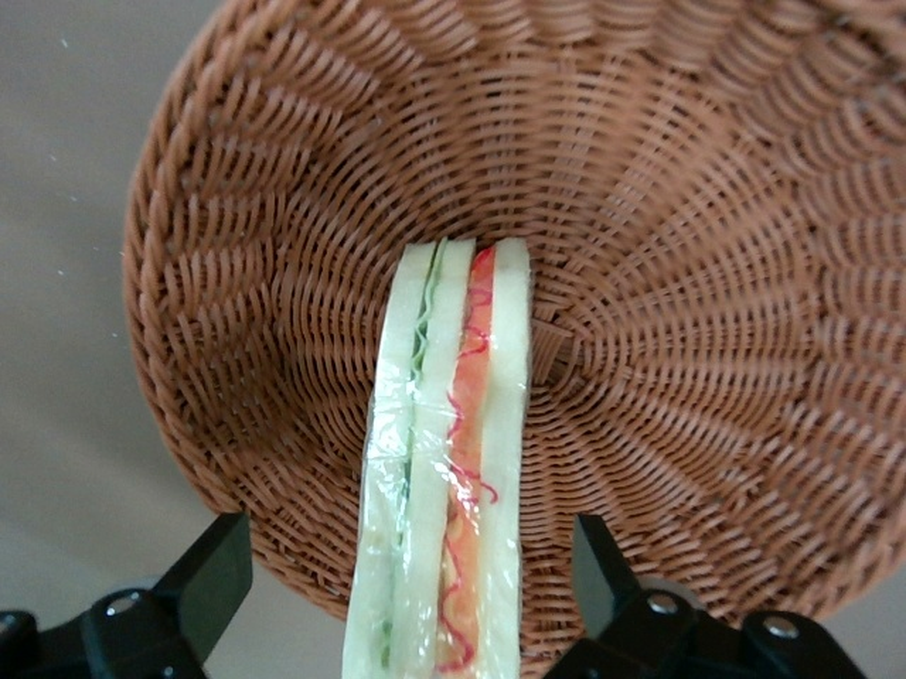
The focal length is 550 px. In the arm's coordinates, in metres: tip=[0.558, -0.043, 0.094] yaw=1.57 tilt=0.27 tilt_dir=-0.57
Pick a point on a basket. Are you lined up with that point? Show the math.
Basket: at (680, 282)
Spot straight below the gripper: (416, 522)
Offset right in the image ≈ 0.086 m
Offset up in the image ≈ 0.054 m
Image right, in the arm's axes = (cos(yaw), sin(yaw)) = (cos(1.57), sin(1.57)) = (0.001, 1.000)
Image up, in the arm's axes = (-sin(yaw), cos(yaw)) = (-1.000, 0.001)
Move = offset right * image right + offset up * image up = 0.086 * (0.001, 1.000) + 0.054 * (-1.000, 0.001) = (-0.054, 0.086) m
Target = tip + move = (0.558, -0.043) + (-0.054, 0.086) = (0.504, 0.043) m
Distance to move = sqrt((-0.054)^2 + 0.086^2) = 0.102 m
Lined up (within 0.02 m)? 0.102 >= 0.02, so no
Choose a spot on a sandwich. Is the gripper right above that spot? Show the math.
Sandwich: at (446, 467)
Spot straight below the gripper: (416, 522)
Offset right in the image ≈ 0.008 m
Offset up in the image ≈ 0.013 m
Image right, in the arm's axes = (cos(yaw), sin(yaw)) = (cos(1.57), sin(1.57)) = (0.001, 1.000)
Image up, in the arm's axes = (-sin(yaw), cos(yaw)) = (-1.000, 0.001)
Move = offset right * image right + offset up * image up = 0.008 * (0.001, 1.000) + 0.013 * (-1.000, 0.001) = (-0.013, 0.008) m
Target = tip + move = (0.558, -0.043) + (-0.013, 0.008) = (0.545, -0.035) m
Distance to move = sqrt((-0.013)^2 + 0.008^2) = 0.015 m
Lined up (within 0.02 m)? 0.015 < 0.02, so yes
